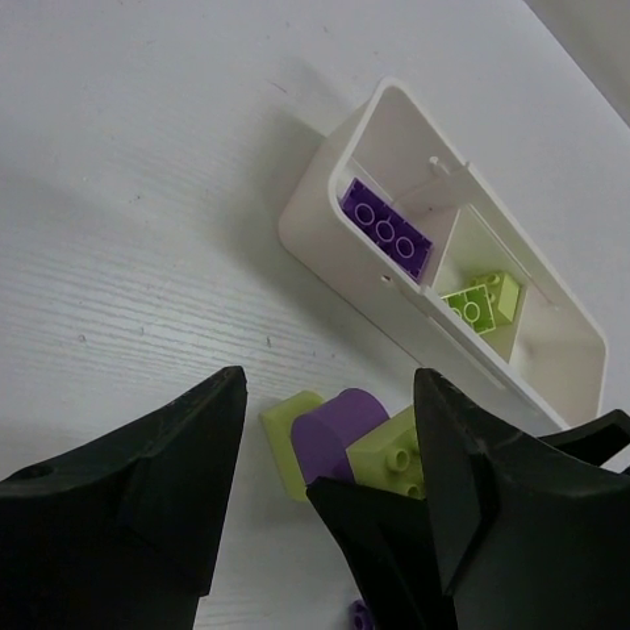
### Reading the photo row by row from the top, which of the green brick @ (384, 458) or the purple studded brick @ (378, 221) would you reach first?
the purple studded brick

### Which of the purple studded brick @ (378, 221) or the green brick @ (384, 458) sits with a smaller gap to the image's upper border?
the purple studded brick

